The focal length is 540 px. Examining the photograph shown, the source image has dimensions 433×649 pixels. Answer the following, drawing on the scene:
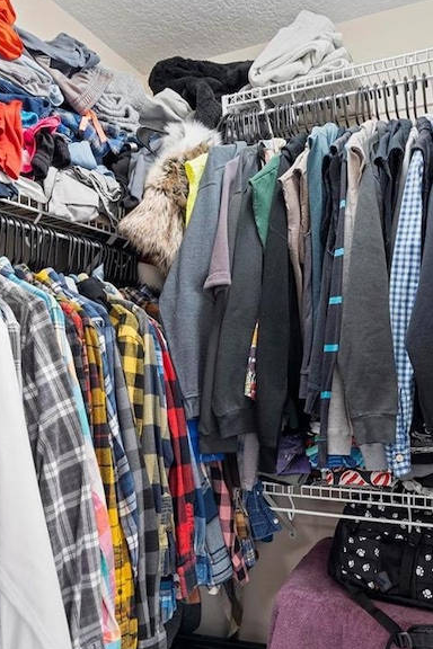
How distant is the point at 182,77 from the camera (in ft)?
5.95

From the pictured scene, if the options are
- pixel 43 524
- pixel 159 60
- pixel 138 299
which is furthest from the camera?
pixel 159 60

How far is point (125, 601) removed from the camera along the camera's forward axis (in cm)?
108

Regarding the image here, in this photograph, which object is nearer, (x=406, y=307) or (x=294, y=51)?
(x=406, y=307)

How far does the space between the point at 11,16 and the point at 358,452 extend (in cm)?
126

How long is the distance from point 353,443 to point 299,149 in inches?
29.4

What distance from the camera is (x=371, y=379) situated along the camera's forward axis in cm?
108

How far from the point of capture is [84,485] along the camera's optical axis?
38.0 inches

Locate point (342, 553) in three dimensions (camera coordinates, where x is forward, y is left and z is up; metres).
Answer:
(1.38, -0.34, -0.61)

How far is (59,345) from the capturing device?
40.7 inches

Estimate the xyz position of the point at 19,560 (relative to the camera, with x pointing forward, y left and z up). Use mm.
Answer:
(848, 311, -376)

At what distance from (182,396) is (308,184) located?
60 cm

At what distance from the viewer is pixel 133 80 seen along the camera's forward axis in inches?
67.9

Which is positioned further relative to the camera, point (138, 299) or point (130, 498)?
point (138, 299)

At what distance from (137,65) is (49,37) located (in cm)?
43

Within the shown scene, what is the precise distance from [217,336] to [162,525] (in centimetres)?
45

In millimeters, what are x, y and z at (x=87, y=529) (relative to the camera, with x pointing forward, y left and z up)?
(953, 230, -368)

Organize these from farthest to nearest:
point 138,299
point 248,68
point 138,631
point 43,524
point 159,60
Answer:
point 159,60, point 248,68, point 138,299, point 138,631, point 43,524

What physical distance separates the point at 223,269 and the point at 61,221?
43 cm

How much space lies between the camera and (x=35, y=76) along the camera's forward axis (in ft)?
4.31

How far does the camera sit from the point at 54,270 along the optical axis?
1.38 metres

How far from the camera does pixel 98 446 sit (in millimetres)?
1093

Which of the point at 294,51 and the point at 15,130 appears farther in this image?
the point at 294,51
